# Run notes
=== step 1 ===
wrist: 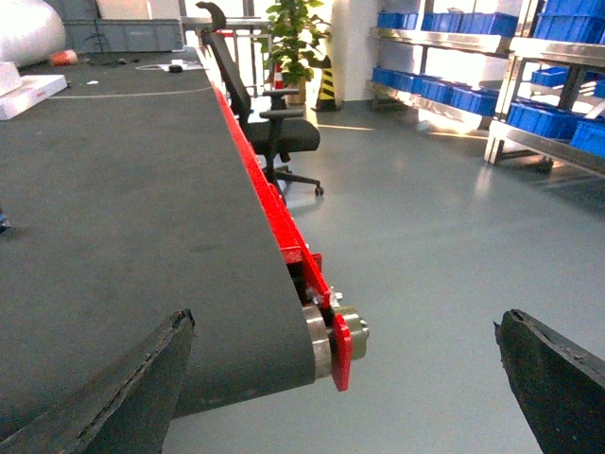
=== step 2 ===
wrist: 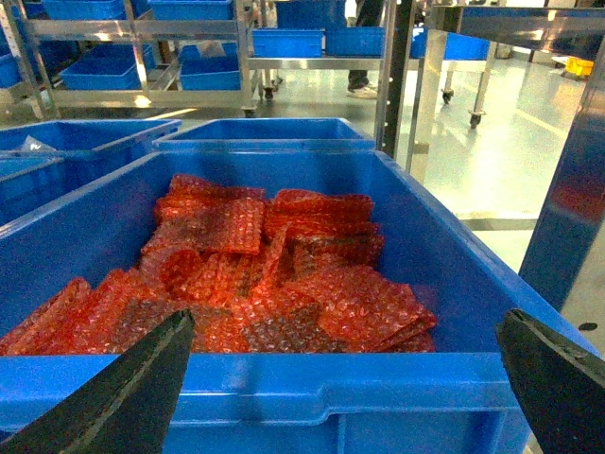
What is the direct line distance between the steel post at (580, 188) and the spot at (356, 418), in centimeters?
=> 19.9 centimetres
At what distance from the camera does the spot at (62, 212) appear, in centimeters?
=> 33.6 centimetres
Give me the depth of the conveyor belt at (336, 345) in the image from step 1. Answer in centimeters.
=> 42.2 centimetres
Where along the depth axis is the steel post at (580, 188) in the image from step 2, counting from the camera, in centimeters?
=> 23.6 centimetres
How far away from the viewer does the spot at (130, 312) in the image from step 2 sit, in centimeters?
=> 28.9 centimetres
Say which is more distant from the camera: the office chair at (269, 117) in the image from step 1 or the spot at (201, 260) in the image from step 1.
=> the office chair at (269, 117) in the image from step 1
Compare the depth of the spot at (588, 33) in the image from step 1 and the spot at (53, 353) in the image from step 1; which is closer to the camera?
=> the spot at (53, 353) in the image from step 1
